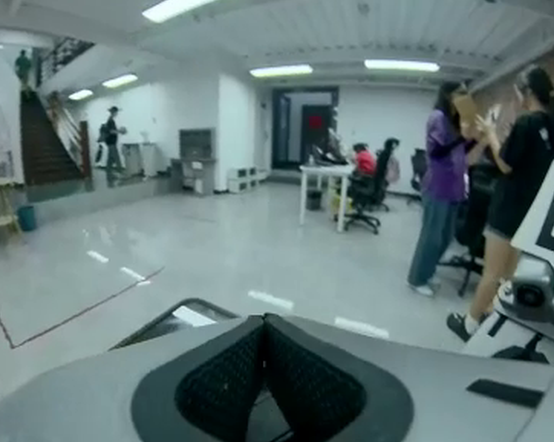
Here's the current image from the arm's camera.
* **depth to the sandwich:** Not in frame
